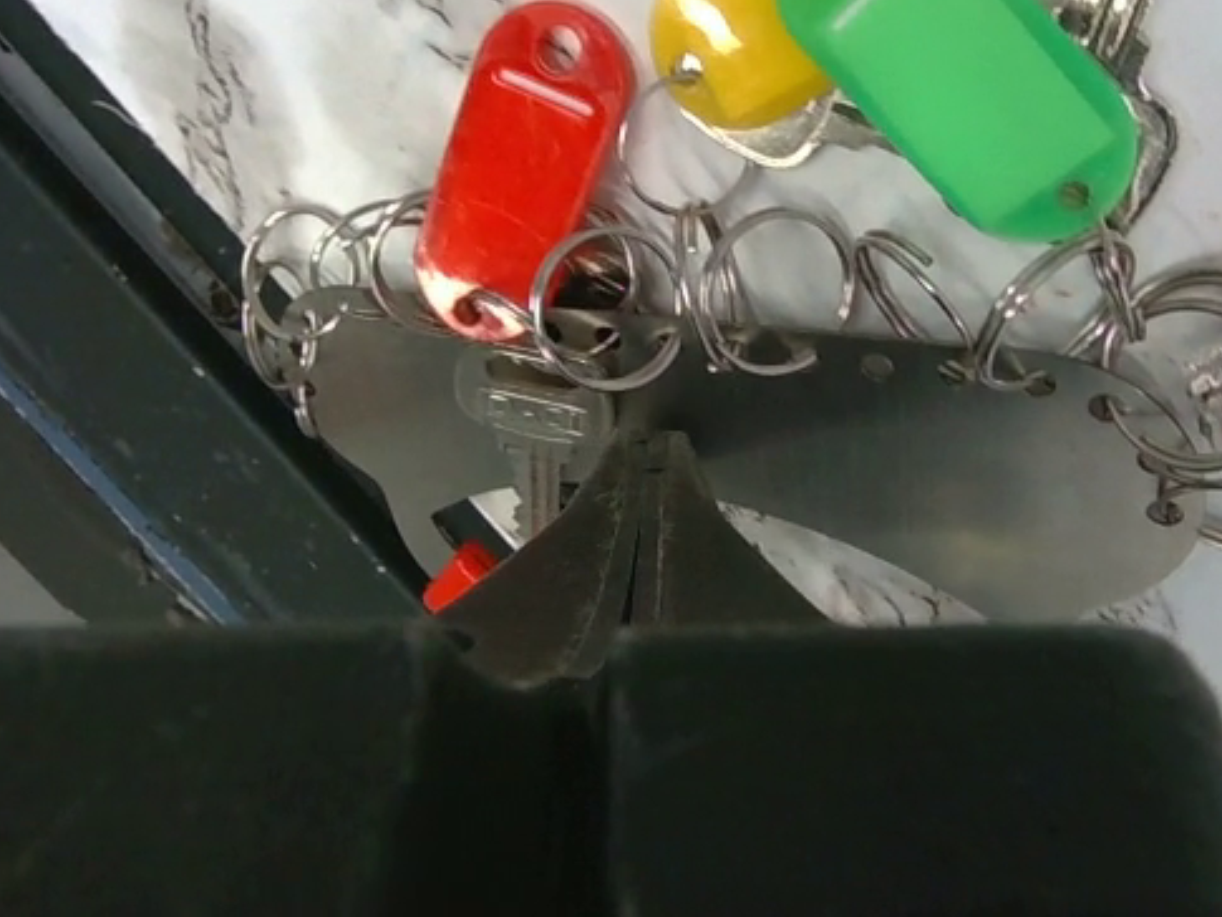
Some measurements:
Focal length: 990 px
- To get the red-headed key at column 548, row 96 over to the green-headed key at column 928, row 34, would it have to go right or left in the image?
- Right
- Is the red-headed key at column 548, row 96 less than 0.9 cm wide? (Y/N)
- N
